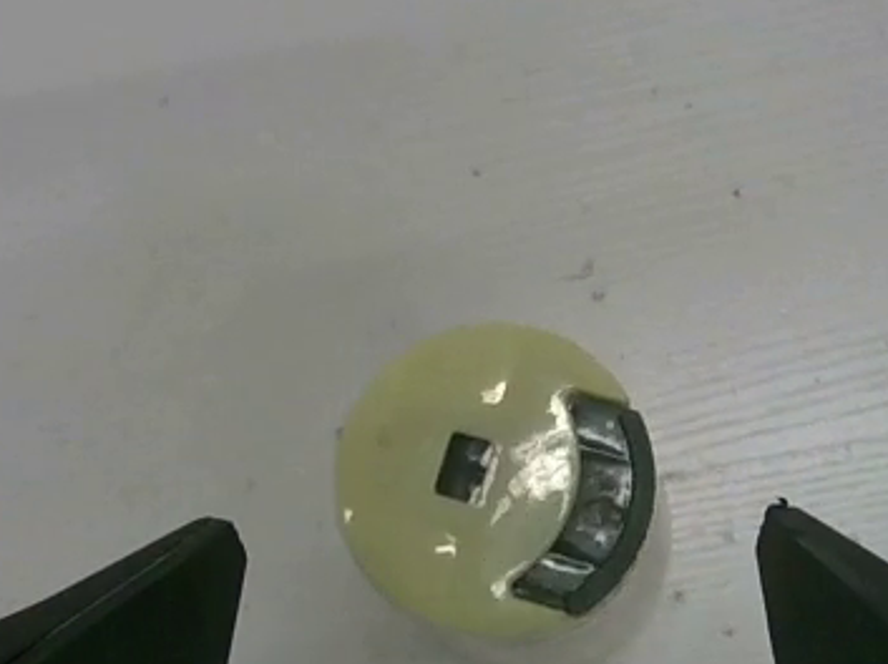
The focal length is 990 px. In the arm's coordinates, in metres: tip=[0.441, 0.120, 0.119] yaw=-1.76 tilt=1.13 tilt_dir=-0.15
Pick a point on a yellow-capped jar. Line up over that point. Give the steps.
Yellow-capped jar: at (476, 481)
Going straight down, the gripper lands at: (497, 537)
Offset right in the picture: about -0.002 m
Offset up in the picture: about 0.007 m
Picture right, in the arm's axes = (cos(yaw), sin(yaw)) = (cos(-1.76), sin(-1.76)) = (-0.188, -0.982)
Picture up, in the arm's axes = (-sin(yaw), cos(yaw)) = (0.982, -0.188)
Move = offset right * picture right + offset up * picture up = -0.002 * (-0.188, -0.982) + 0.007 * (0.982, -0.188) = (0.007, 0.001) m
New position = tip + move = (0.441, 0.120) + (0.007, 0.001) = (0.448, 0.121) m
Length of the move = sqrt(0.007^2 + 0.001^2) = 0.007 m
Lined up before the move (within 0.02 m)? 0.007 < 0.02, so yes
